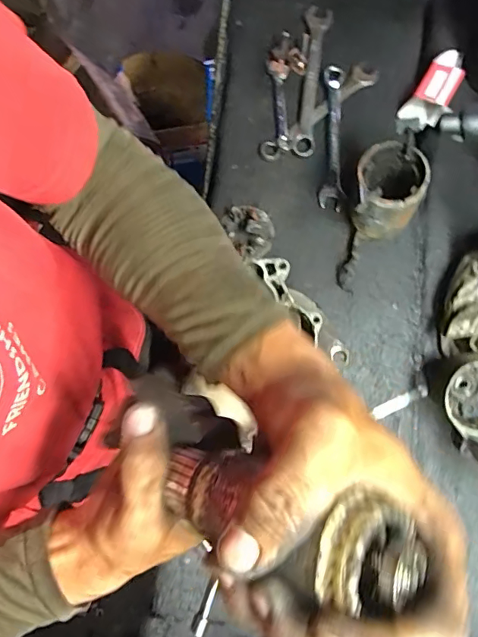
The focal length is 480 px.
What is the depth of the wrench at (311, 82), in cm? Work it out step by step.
Edge pixels: (318, 7), (297, 156)
Actual size parallel to the image plane ~ 20.7 cm
Size in pixels = sqrt((318 - 297)**2 + (156 - 7)**2) = 150 px
Distance from the camera = focal length * actual size / size in pixels = 480 * 20.7 / 150 = 66.2 cm
